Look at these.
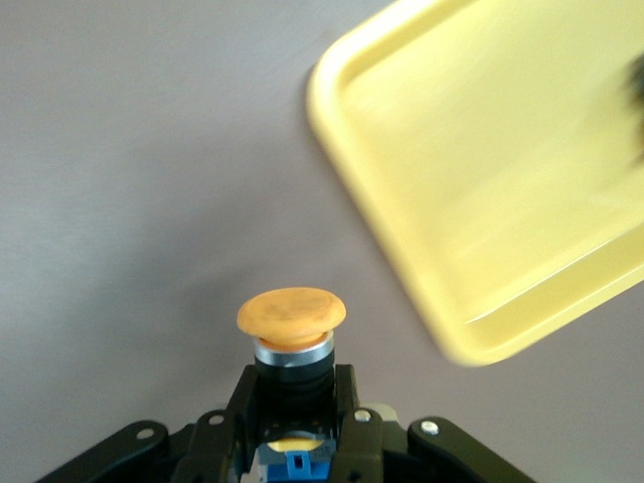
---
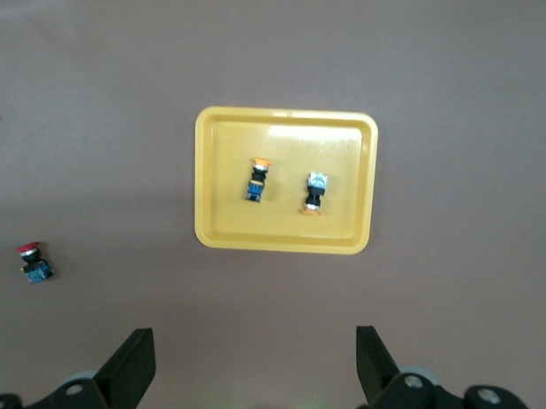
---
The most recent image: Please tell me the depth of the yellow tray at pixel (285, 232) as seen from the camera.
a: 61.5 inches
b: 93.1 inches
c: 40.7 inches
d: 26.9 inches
d: 26.9 inches
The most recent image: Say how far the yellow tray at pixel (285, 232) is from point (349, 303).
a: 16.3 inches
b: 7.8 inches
b: 7.8 inches
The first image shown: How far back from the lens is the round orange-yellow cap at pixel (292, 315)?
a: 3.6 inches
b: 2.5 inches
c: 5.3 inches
c: 5.3 inches
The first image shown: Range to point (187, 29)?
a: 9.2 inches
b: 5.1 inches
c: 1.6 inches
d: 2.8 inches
a: 9.2 inches
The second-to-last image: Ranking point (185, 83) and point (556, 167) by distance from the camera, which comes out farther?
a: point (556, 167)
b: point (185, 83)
a: point (556, 167)
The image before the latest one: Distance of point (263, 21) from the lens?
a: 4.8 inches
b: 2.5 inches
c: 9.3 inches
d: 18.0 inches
c: 9.3 inches
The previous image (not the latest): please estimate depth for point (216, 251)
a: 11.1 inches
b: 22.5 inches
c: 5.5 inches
a: 11.1 inches
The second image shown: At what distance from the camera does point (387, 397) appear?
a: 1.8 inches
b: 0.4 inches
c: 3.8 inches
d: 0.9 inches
c: 3.8 inches
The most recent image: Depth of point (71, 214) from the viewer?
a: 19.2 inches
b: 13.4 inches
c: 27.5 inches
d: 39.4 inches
c: 27.5 inches
